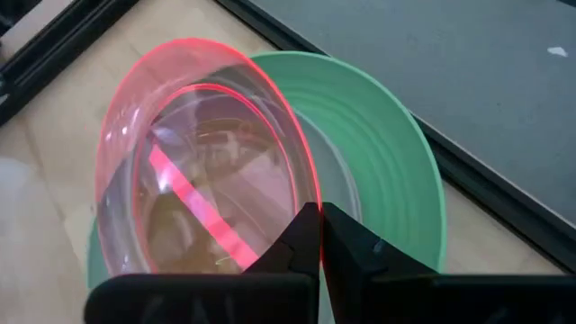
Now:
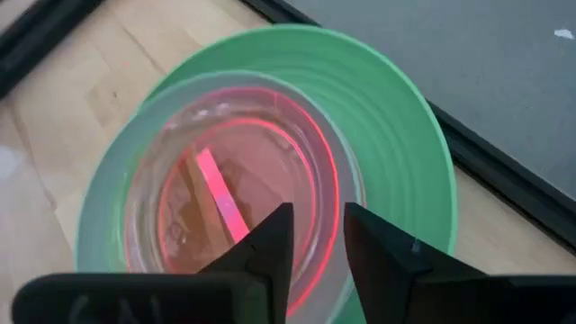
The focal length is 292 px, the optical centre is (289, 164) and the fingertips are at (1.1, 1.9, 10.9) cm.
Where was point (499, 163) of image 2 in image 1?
[488, 181]
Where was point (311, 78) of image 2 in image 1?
[313, 100]
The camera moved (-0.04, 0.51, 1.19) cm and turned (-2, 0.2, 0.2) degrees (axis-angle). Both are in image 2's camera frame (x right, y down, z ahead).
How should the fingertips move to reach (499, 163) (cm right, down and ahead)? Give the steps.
Same point in image 1: (488, 181)
Lens distortion: small
Corrected for the turn = (488, 181) rotated by (2, -0.2, -0.2) degrees = (486, 170)
Shift in x = 486 − 499 = -13 px
Pixels from centre = 486 − 289 = 197 px
Depth = (focal length × move right − pixels from centre × move ahead) / shift = (292 × (-0.04) − 197 × 1.19) / (-13) = (-11.68 − 234.43) / (-13) = -246.11 / (-13) = 18.9 cm
Right of the camera ≈ 13.8 cm
Down from the camera ≈ -0.1 cm
From the fingertips = (right, down, depth) − fingertips = (13.8, -0.1, 18.9) − (1.1, 1.9, 10.9) = (12.7, -2.0, 8.0) cm
Between the fingers? no
